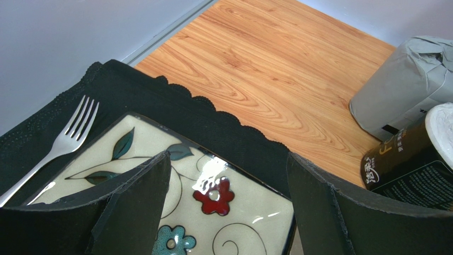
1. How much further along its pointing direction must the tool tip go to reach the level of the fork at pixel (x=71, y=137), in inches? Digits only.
2.6
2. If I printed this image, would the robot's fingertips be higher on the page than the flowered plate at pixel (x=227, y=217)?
Yes.
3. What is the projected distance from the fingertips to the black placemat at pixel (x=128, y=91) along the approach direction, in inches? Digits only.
5.1
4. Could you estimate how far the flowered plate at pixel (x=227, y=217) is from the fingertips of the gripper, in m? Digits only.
0.094
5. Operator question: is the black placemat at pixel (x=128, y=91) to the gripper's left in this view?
Yes.
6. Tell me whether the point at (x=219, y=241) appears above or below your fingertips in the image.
Below.
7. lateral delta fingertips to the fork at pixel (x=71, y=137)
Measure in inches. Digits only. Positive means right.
-6.6
